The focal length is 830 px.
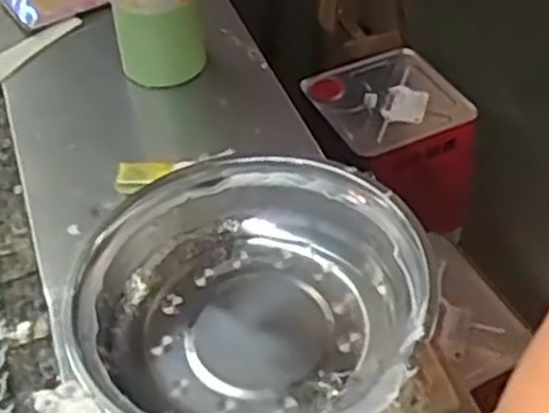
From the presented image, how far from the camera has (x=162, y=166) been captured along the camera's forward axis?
67.9 cm

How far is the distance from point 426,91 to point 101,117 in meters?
0.806

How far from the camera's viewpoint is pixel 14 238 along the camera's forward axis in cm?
68.4

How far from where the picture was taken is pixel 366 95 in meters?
1.434

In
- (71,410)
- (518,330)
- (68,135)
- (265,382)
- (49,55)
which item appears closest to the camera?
(71,410)

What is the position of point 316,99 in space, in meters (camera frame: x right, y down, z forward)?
(0.076, -0.191, 1.460)

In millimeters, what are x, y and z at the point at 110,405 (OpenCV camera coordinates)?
(-88, 107, 456)

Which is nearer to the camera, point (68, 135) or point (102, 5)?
point (68, 135)

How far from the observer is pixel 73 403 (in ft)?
1.506

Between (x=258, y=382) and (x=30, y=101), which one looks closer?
(x=258, y=382)

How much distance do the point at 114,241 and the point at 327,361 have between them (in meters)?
0.160

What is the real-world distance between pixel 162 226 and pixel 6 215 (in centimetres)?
19.3

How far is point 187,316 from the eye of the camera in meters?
0.559

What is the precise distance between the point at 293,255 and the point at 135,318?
0.382 feet

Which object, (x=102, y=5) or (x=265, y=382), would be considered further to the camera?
(x=102, y=5)

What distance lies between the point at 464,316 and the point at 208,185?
0.597 meters

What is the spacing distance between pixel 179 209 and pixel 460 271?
65.0cm

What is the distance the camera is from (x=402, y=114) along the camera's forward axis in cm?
139.7

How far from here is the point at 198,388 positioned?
51.9cm

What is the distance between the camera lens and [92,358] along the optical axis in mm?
501

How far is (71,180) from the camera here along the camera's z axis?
0.698 meters

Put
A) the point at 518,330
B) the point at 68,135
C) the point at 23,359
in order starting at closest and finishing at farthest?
1. the point at 23,359
2. the point at 68,135
3. the point at 518,330

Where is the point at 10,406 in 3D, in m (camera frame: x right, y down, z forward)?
(-0.175, 0.133, 0.566)
